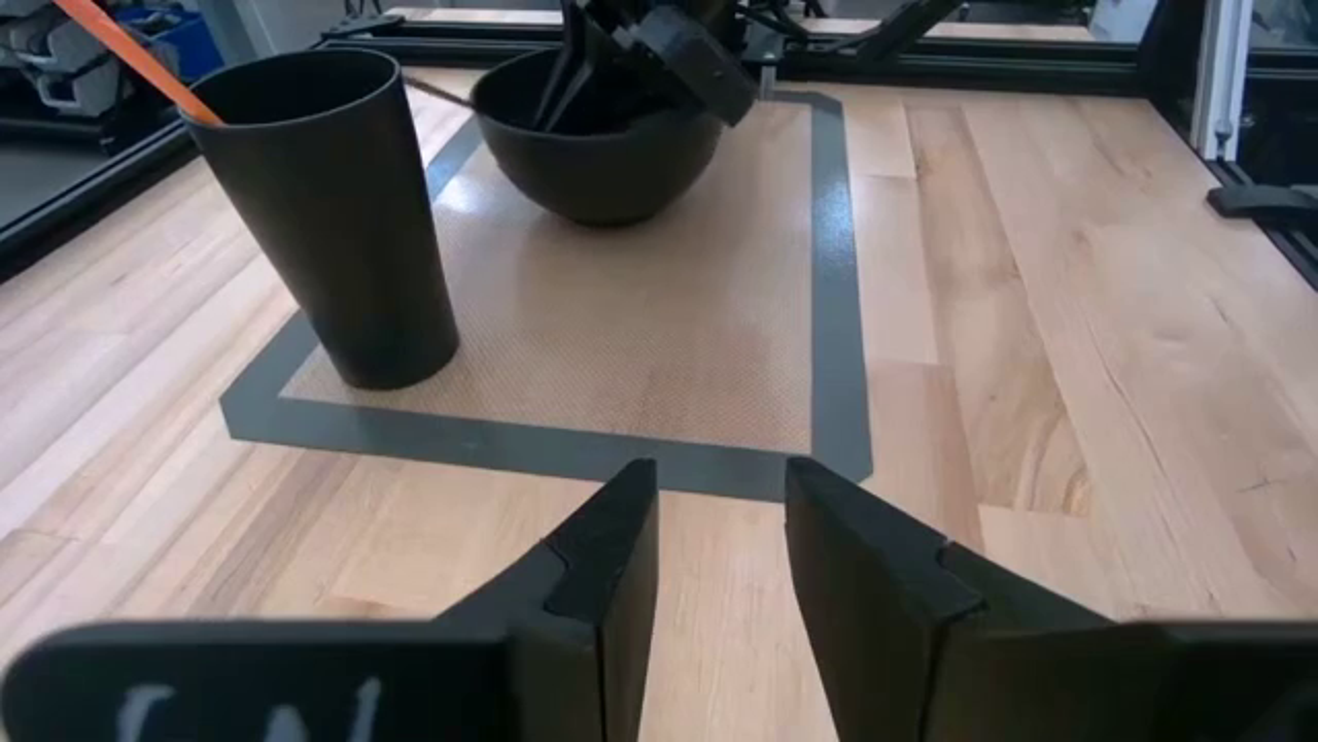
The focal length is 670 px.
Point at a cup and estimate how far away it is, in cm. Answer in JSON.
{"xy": [338, 207], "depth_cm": 24.5}
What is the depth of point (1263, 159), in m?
0.56
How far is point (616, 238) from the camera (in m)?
0.41
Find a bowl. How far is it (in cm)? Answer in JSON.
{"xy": [598, 153], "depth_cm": 34.1}
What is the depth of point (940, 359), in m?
0.33
